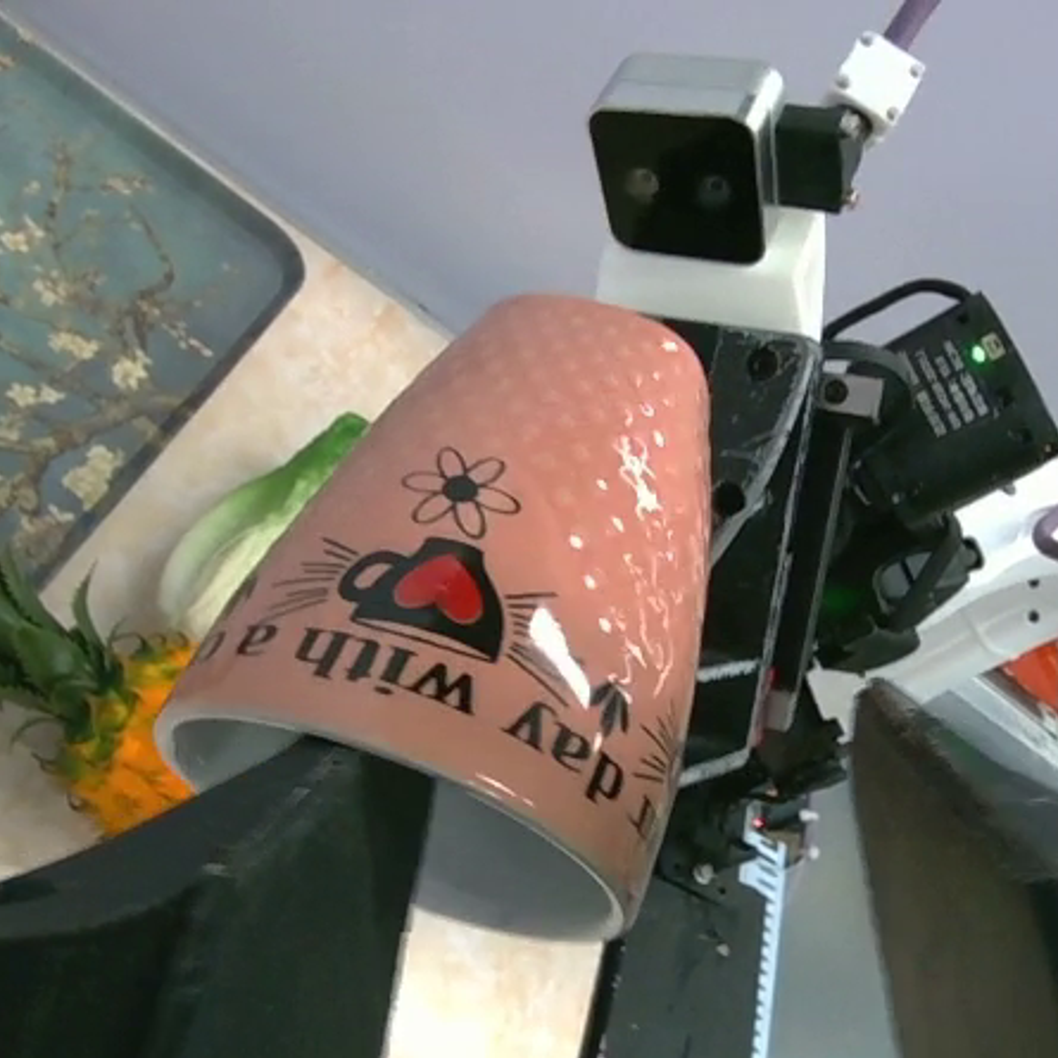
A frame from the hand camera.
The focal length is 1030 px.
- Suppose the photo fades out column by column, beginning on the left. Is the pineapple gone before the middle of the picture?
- yes
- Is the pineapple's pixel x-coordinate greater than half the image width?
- no
